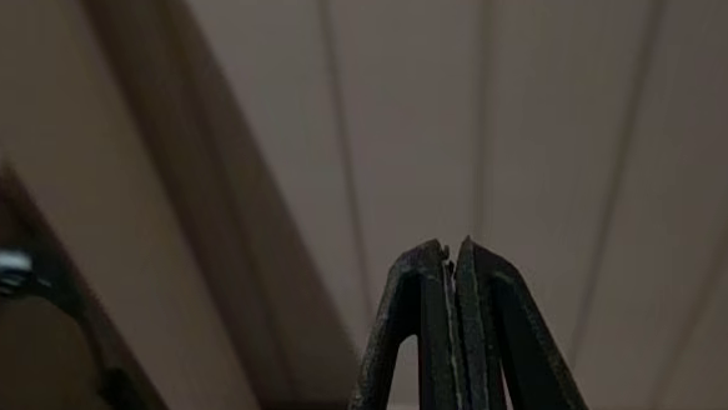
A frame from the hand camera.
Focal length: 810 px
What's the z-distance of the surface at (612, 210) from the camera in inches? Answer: 27.5 inches.
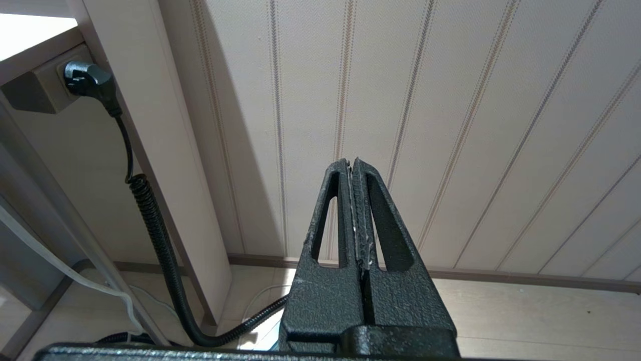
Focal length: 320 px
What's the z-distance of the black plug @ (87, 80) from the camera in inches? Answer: 13.3 inches.
